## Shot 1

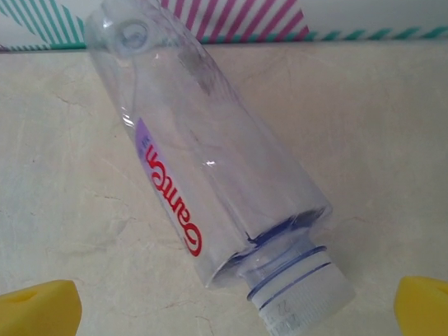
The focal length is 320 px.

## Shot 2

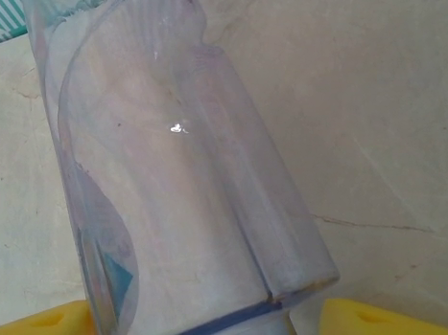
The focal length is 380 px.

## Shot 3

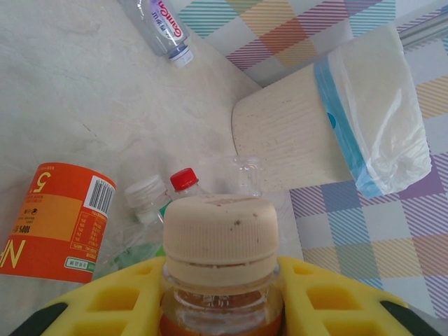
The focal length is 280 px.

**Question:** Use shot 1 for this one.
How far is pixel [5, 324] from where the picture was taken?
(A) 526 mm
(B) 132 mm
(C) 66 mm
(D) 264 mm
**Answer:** C

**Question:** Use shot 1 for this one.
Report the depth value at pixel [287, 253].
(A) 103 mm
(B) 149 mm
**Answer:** A

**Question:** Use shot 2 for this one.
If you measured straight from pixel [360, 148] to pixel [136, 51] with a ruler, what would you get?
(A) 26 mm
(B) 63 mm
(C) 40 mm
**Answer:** B

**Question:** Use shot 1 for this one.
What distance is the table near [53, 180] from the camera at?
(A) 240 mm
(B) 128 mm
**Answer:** A

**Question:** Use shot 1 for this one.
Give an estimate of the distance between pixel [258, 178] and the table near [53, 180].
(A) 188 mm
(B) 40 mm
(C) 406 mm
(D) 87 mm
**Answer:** A

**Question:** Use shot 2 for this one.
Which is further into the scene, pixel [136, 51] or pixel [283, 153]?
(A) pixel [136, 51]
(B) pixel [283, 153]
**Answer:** B

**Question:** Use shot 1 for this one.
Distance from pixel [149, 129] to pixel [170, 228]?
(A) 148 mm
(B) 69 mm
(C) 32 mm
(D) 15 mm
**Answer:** B

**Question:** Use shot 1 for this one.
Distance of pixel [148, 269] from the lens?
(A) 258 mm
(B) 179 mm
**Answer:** B

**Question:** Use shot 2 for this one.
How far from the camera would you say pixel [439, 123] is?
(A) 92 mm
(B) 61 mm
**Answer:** A

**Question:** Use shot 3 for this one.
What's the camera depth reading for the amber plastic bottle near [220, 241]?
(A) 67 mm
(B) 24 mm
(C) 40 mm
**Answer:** A

